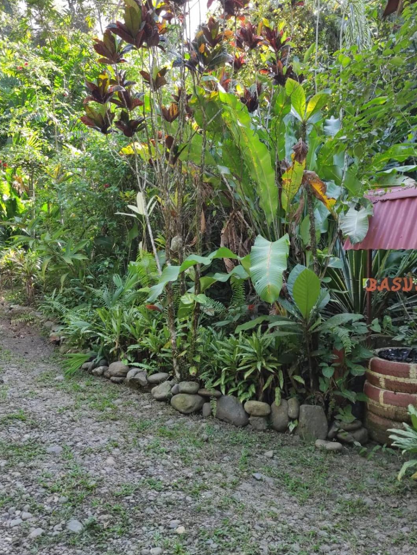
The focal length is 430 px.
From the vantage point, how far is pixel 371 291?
3096mm

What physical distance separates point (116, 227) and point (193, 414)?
9.72 ft

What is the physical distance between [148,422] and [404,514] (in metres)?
1.75

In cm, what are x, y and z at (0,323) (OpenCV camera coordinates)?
(-278, 62, 576)

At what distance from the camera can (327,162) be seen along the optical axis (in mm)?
3319

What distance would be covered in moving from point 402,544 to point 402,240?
1.67 meters

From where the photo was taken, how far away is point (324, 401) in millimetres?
3106

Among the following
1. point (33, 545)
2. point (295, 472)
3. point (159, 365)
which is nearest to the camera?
point (33, 545)

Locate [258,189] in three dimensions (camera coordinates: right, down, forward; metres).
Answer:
(0.40, -0.70, 3.43)

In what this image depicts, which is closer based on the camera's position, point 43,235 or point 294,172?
point 294,172

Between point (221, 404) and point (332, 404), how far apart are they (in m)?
0.81

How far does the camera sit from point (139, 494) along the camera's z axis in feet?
7.50

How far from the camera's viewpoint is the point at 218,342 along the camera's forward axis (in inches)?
134

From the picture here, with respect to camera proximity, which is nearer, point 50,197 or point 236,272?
point 236,272

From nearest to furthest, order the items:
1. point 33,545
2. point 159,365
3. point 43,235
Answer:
point 33,545
point 159,365
point 43,235

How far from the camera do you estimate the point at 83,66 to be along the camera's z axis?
873 cm

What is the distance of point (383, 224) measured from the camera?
113 inches

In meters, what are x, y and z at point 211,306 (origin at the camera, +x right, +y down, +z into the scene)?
(0.02, 0.25, 3.57)

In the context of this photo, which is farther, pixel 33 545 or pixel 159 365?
pixel 159 365

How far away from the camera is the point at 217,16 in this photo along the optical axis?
15.8ft

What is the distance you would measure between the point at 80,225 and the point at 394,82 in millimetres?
4294

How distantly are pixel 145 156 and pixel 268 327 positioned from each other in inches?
73.5

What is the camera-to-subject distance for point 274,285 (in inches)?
96.2
